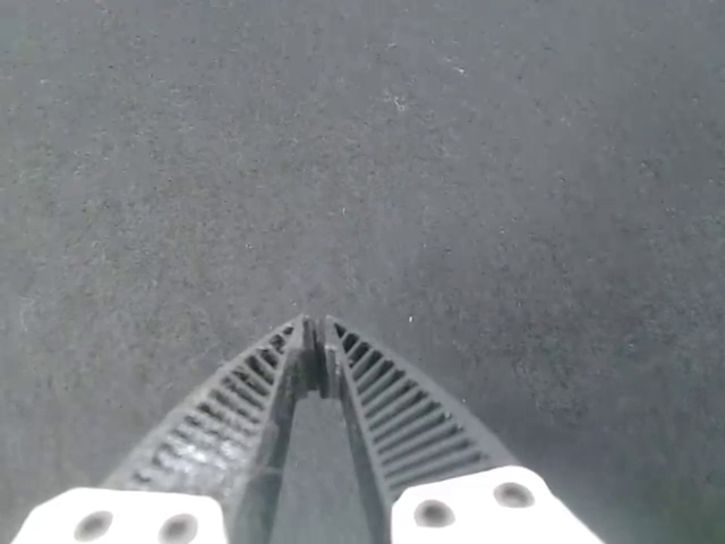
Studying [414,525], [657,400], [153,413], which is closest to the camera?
[414,525]

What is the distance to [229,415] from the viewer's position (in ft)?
0.317

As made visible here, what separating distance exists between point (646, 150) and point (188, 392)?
18.0cm

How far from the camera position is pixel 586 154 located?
18.4cm

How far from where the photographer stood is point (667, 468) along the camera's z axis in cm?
15.0

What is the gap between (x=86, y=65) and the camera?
0.759ft

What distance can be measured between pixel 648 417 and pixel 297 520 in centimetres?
11.1

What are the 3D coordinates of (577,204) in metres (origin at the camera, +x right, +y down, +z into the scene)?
(0.077, -0.021, 0.179)

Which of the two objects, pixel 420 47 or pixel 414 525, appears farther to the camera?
pixel 420 47

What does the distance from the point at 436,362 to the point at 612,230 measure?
2.92 inches

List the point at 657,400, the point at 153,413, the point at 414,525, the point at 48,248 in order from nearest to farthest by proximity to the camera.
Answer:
the point at 414,525 → the point at 657,400 → the point at 153,413 → the point at 48,248

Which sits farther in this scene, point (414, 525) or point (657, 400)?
point (657, 400)

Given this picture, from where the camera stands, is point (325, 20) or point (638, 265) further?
point (325, 20)

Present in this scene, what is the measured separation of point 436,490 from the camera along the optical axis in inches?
3.09

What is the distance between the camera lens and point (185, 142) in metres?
0.211

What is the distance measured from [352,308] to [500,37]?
0.404 ft

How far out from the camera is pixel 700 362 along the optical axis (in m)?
0.157

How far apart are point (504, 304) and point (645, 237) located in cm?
5.2

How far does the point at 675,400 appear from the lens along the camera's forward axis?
0.155 meters

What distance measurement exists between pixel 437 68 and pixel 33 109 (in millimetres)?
177

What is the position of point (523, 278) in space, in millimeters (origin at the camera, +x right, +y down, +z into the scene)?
(56, 5, 173)

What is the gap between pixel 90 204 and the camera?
0.208 m

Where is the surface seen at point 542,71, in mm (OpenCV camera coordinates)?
(71, -73, 197)
